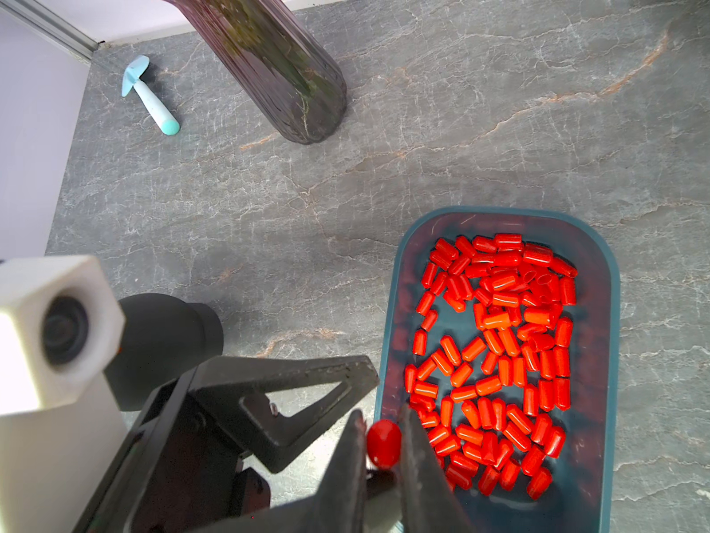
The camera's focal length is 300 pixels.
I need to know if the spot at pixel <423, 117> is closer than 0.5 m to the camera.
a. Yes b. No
a
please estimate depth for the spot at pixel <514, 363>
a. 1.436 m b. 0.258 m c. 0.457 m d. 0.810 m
b
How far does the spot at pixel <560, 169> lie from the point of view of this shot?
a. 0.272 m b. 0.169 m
a
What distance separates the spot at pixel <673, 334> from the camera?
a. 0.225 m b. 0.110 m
a
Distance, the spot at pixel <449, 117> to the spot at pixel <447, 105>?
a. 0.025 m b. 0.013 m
b
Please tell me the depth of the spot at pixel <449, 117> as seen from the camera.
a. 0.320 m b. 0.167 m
a
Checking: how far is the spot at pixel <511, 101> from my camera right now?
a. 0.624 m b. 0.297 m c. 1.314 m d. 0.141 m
b
